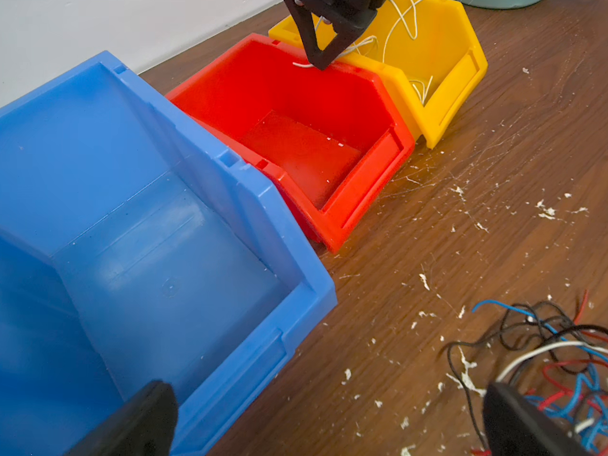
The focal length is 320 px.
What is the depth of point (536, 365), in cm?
20.3
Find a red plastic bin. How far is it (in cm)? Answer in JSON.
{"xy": [315, 125], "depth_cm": 34.1}
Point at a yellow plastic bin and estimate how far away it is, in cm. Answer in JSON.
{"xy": [445, 58], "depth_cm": 33.2}
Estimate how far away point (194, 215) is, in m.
0.295
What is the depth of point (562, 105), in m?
0.328
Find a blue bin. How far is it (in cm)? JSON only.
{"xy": [104, 257], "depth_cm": 28.0}
